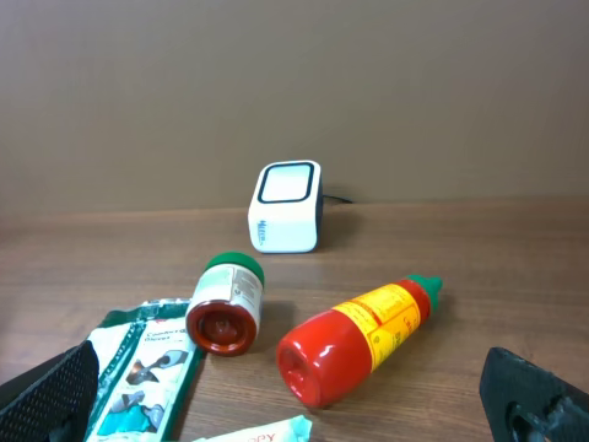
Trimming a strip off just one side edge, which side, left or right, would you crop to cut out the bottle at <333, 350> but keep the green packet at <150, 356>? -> right
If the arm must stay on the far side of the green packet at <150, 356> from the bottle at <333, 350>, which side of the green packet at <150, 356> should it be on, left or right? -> left
